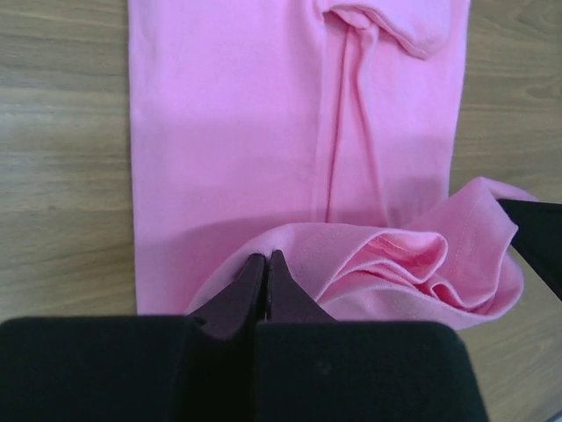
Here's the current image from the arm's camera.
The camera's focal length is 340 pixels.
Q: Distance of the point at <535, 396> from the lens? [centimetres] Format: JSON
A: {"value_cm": 41.5}
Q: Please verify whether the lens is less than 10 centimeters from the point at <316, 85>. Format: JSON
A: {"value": false}
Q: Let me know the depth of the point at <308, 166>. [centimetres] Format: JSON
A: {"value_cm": 21.1}
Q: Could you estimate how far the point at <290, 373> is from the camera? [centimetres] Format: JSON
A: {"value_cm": 3.0}
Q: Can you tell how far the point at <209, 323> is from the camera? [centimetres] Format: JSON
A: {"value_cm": 7.4}
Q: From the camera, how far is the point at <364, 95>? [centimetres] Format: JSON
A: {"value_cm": 21.6}
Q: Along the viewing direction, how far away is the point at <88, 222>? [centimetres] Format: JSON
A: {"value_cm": 16.3}
